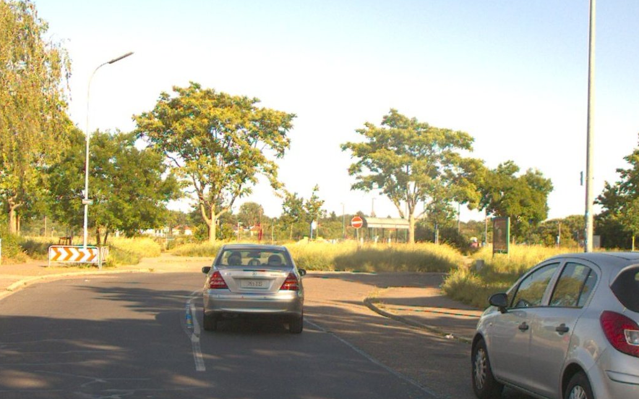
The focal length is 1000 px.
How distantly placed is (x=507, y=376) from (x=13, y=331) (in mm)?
9309

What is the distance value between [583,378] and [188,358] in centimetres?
613

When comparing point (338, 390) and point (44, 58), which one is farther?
point (44, 58)

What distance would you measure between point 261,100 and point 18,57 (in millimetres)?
33704

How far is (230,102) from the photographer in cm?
7442

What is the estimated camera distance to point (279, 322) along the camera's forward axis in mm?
16138

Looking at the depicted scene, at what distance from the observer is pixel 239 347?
14083mm

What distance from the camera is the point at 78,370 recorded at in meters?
11.3

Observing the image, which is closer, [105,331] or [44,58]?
[105,331]

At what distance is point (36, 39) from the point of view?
44.8 m

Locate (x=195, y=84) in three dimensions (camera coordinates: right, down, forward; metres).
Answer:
(-9.55, -8.44, 76.43)

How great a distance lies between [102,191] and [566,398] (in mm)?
42391

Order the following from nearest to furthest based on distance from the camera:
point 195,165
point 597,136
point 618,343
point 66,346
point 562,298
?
point 618,343
point 562,298
point 66,346
point 597,136
point 195,165

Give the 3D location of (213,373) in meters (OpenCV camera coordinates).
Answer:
(-1.20, 1.89, 11.23)

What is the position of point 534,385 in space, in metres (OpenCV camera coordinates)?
(1.80, 1.49, 8.47)

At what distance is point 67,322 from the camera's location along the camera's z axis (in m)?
17.8

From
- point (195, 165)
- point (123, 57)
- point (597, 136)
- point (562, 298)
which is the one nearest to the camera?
point (562, 298)

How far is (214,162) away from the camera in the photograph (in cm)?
7051

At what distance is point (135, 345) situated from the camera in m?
14.1

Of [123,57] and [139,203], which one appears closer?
[123,57]

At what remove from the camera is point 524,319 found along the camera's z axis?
29.7 ft

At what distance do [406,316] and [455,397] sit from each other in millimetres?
10912

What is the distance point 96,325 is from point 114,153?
34050 millimetres
